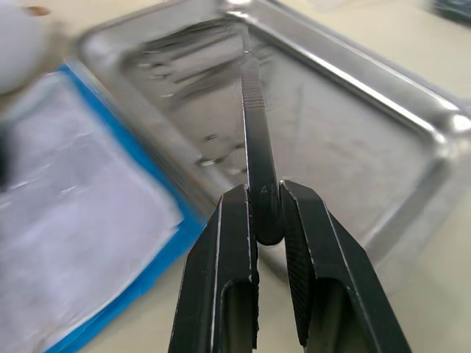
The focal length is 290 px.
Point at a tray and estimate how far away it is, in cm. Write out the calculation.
Pixel: (362, 132)
Opposite edges: (92, 29), (443, 218)
Span in the image = √((443 − 92)² + (218 − 29)²) = 399 px
Physical span ≈ 32.1 cm
Depth = focal length × physical span ÷ span in the image = 290 × 32.1 ÷ 399 = 23.3 cm
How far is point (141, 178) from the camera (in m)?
0.180
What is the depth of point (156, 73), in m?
0.262
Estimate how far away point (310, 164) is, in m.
0.213
